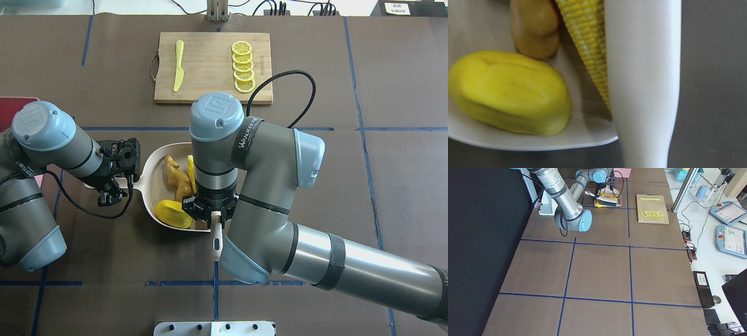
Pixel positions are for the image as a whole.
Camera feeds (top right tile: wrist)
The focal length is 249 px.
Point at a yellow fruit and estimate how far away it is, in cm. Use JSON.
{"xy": [510, 91], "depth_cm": 17.6}
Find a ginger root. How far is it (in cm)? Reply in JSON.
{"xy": [529, 0], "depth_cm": 16.6}
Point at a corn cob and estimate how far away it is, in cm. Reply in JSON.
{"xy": [577, 12], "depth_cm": 13.8}
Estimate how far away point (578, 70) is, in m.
0.216
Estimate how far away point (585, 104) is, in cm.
22.6
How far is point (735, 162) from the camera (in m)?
0.247
